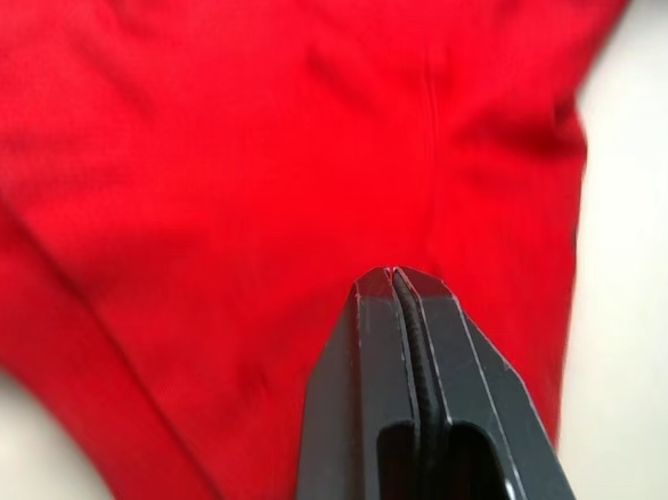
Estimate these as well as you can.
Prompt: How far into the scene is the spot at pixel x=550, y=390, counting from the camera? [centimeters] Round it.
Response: Approximately 10 centimeters.

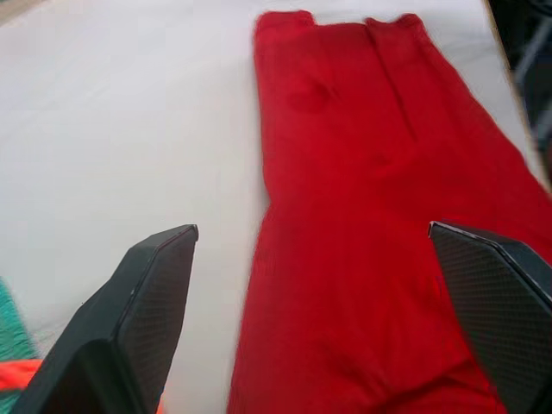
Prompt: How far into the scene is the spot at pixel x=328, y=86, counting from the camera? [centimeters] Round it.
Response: Approximately 29 centimeters.

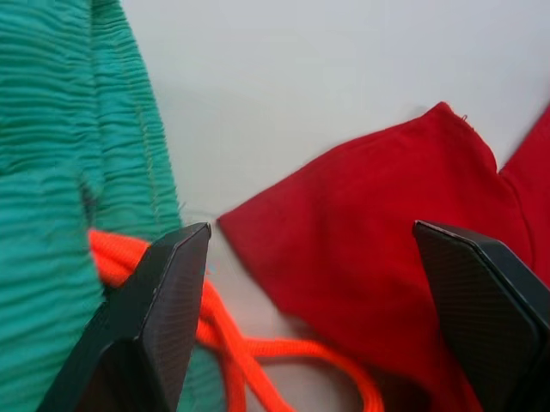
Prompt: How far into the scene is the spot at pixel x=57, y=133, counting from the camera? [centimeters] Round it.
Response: Approximately 9 centimeters.

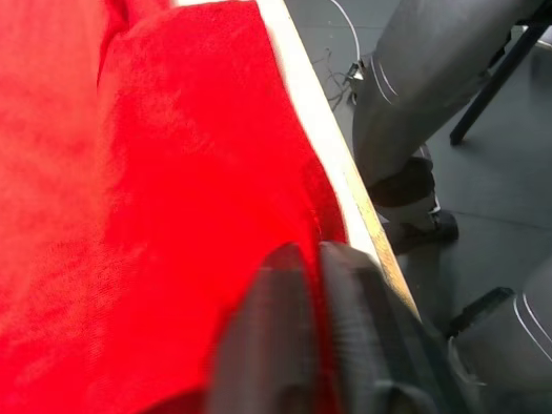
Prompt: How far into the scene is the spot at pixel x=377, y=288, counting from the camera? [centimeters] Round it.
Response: Approximately 7 centimeters.

